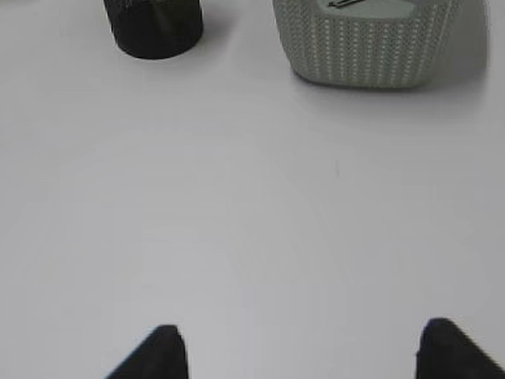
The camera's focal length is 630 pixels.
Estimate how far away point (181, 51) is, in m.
0.533
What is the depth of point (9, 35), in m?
0.550
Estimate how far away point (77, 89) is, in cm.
50.6
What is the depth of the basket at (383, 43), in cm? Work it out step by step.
True size ~ 12.6 cm
Edge pixels: (277, 20), (453, 20)
Apparent size = 453 - 277 = 176 px
Depth = focal length * true size / apparent size = 630 * 12.6 / 176 = 45.1 cm
